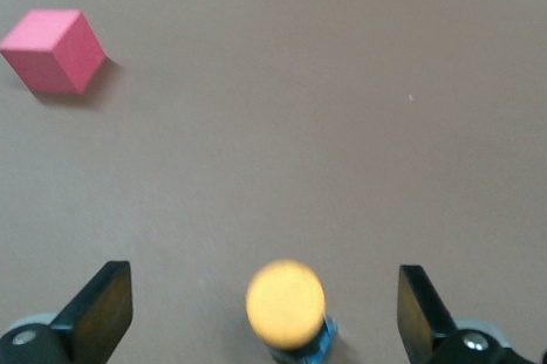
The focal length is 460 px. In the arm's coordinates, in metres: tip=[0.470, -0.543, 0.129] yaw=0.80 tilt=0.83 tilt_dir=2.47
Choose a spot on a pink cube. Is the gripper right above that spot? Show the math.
Pink cube: at (52, 48)
Spot straight below the gripper: (286, 337)
Offset right in the image ≈ -0.215 m
Offset up in the image ≈ 0.258 m
Image right, in the arm's axes = (cos(yaw), sin(yaw)) = (cos(0.80), sin(0.80)) = (0.697, 0.717)
Image up, in the arm's axes = (-sin(yaw), cos(yaw)) = (-0.717, 0.697)
Move = offset right · image right + offset up · image up = -0.215 · (0.697, 0.717) + 0.258 · (-0.717, 0.697) = (-0.335, 0.026) m
Goal = tip + move = (0.470, -0.543) + (-0.335, 0.026) = (0.135, -0.517) m
Length of the move = √((-0.335)² + 0.026²) = 0.336 m
Lined up (within 0.02 m)? 0.336 ≥ 0.02, so no
